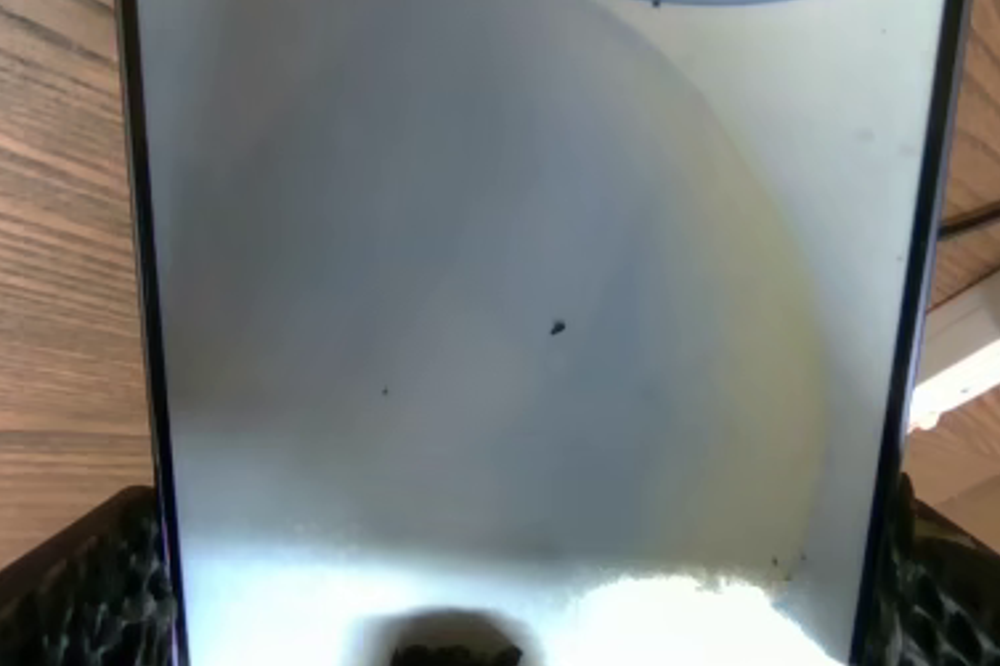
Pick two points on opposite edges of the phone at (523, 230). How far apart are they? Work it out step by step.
True size ≈ 7.2 cm
Opposite edges: (139, 230), (935, 230)
Size in pixels = 935 - 139 = 796 px
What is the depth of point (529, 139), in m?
0.074
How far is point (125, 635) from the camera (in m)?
0.080
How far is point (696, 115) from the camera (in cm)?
7.3
